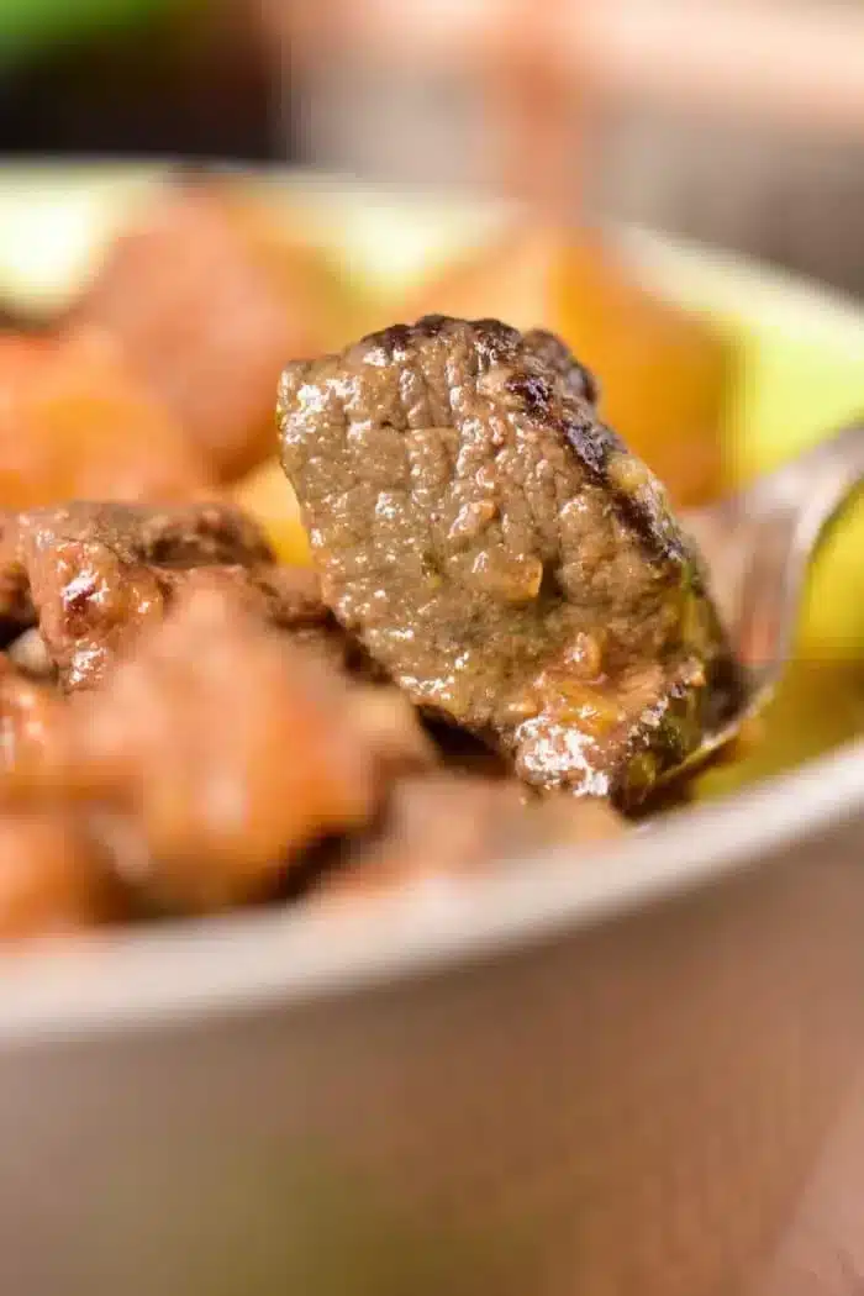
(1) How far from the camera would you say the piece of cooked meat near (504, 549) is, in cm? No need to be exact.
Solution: Depth: 14 cm.
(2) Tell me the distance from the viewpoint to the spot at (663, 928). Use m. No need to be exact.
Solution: Roughly 0.11 m from the viewpoint.
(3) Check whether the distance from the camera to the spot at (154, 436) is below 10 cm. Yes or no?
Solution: No.
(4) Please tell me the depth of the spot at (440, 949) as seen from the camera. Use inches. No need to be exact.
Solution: It's roughly 4 in from the lens.
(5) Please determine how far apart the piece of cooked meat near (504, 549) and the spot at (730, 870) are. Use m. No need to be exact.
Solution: Around 0.04 m.
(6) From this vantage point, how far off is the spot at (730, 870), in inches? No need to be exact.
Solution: That's 4 in.
